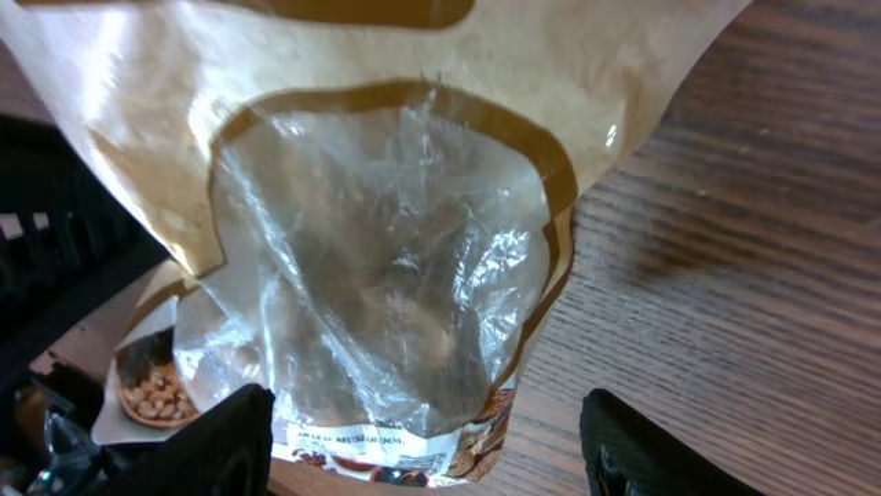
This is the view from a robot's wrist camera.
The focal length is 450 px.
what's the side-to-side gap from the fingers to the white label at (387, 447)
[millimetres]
Around 13mm left.
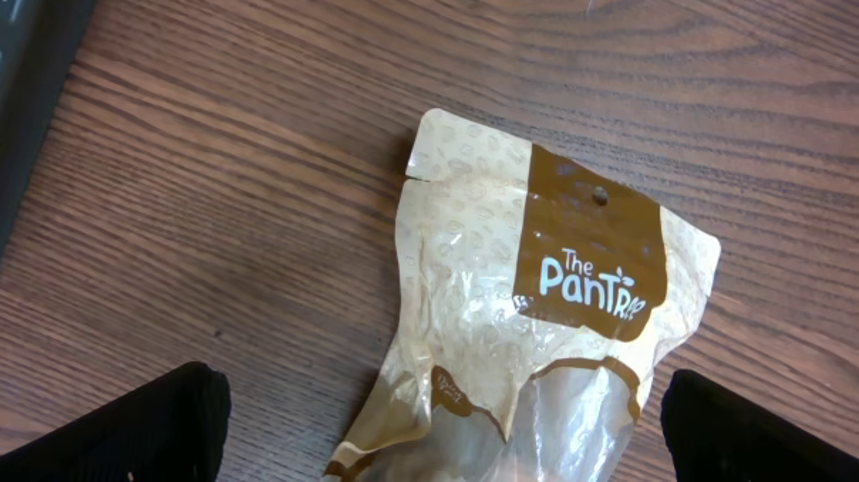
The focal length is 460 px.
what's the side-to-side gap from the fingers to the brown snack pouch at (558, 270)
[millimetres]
Around 41mm right.
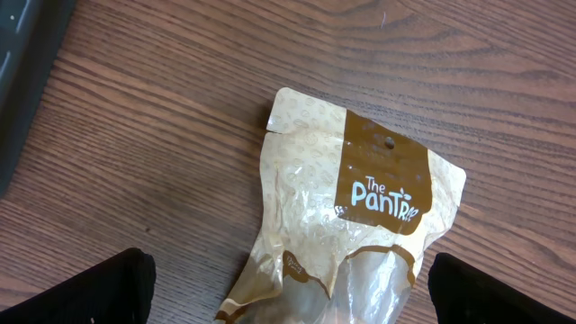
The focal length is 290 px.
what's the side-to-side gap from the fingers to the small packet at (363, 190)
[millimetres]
Around 41mm right.
